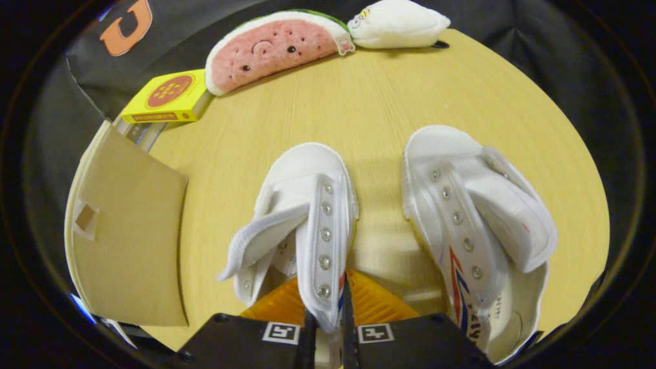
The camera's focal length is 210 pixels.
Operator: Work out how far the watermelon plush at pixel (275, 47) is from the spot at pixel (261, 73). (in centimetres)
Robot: Around 6.7 cm.
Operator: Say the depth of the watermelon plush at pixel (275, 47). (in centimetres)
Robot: Around 27.7 cm.
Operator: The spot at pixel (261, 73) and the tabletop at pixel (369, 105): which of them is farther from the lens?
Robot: The spot at pixel (261, 73).
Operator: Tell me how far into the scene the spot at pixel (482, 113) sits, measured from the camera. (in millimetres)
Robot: Around 190 mm.
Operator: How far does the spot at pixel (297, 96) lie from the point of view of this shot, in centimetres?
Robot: Around 29.6 cm.
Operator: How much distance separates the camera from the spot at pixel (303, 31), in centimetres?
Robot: Around 26.4 cm.
